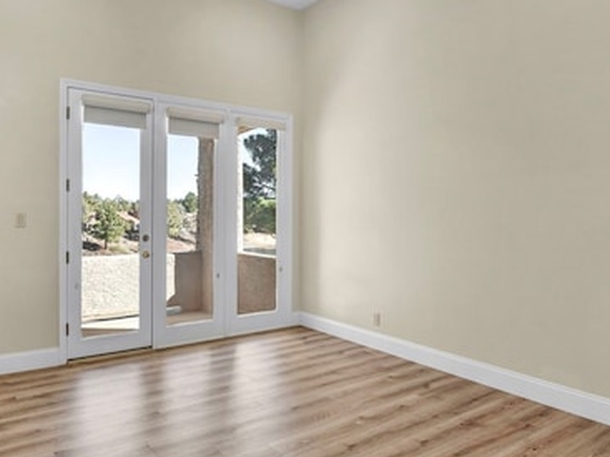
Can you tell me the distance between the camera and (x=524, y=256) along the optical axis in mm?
3550

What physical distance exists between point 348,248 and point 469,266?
1.37m

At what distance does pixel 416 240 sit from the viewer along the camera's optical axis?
4.27m

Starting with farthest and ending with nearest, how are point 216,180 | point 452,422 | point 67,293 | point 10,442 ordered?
point 216,180 → point 67,293 → point 452,422 → point 10,442

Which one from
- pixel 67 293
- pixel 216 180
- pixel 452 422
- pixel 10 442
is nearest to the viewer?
pixel 10 442

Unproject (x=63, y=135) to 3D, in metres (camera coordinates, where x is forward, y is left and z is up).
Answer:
(3.78, 2.07, 0.80)

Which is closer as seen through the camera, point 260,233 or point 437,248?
point 437,248

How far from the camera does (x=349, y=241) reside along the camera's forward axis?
16.1 ft

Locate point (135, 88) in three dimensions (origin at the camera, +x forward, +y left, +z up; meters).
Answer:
(4.20, 1.60, 1.31)

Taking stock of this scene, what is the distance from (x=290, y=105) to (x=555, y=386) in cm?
370

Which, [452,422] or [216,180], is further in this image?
[216,180]

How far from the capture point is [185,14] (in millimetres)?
4509

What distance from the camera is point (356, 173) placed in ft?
15.9

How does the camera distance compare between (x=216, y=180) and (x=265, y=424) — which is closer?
(x=265, y=424)

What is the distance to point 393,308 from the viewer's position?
4.45 metres

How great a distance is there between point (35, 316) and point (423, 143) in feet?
11.9

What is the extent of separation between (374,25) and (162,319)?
3530 mm

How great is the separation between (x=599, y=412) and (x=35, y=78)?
4.76m

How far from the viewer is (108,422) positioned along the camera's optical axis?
2.80 m

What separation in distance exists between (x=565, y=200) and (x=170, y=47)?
3.61m

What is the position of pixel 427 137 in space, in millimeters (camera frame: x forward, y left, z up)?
(4159, -1044, 798)

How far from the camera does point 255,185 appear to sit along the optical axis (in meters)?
5.14

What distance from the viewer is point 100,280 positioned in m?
4.06
